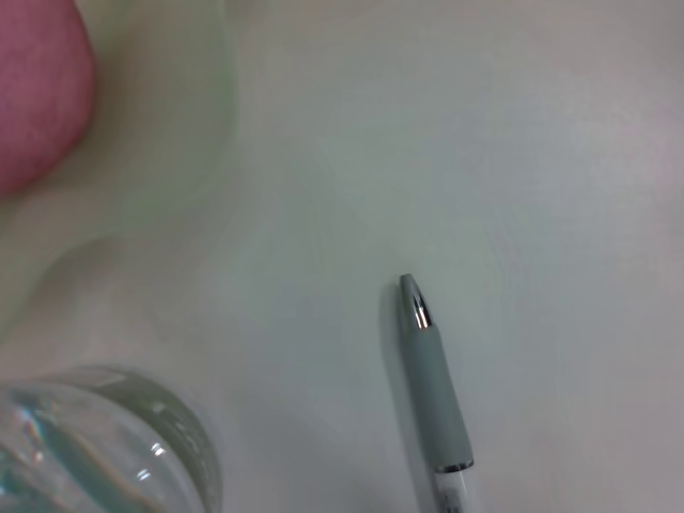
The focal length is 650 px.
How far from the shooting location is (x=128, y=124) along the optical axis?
18.0 cm

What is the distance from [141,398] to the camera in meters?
0.125

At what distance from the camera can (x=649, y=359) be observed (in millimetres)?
199

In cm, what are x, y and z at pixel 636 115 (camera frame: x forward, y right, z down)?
(21.0, 9.6, -4.6)

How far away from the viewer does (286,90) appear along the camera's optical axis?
19.4cm

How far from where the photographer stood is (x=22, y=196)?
0.171 meters

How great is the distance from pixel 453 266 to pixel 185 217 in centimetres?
8.0

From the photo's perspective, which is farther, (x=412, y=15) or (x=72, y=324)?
(x=412, y=15)

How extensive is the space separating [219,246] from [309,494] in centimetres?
7.3

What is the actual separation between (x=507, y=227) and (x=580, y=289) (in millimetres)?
29

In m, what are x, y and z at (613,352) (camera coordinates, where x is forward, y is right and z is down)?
(0.198, 0.084, 0.028)

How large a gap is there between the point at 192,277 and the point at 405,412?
2.80 inches

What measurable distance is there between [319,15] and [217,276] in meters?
0.085

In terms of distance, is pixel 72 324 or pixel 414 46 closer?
pixel 72 324

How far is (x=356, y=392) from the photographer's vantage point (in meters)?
0.185

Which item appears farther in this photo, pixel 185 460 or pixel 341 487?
pixel 341 487

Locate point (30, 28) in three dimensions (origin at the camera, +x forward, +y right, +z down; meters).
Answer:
(0.140, -0.065, -0.049)

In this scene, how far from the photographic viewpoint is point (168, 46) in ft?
0.621

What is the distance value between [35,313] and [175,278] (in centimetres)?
3.7

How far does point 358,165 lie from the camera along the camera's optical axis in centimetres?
19.4

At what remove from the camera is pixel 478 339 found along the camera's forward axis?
19.2 cm

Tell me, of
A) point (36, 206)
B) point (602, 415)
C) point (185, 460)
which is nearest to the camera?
point (185, 460)

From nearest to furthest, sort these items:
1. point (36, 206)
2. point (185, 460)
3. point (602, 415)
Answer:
point (185, 460)
point (36, 206)
point (602, 415)
